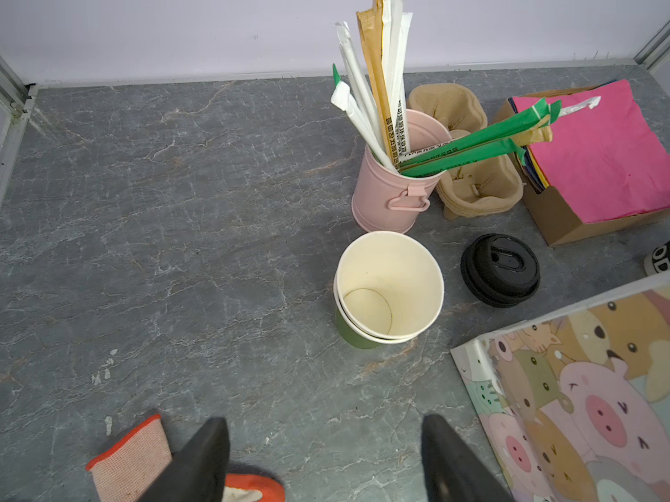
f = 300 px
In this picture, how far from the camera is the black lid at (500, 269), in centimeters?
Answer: ~36.0 cm
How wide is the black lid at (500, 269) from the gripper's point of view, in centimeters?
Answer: ~8.9 cm
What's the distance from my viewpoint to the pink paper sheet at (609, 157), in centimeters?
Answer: ~42.4 cm
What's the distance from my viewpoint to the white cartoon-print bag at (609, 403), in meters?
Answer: ~0.188 m
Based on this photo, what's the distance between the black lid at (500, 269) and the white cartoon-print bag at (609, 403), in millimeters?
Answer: ~191 mm
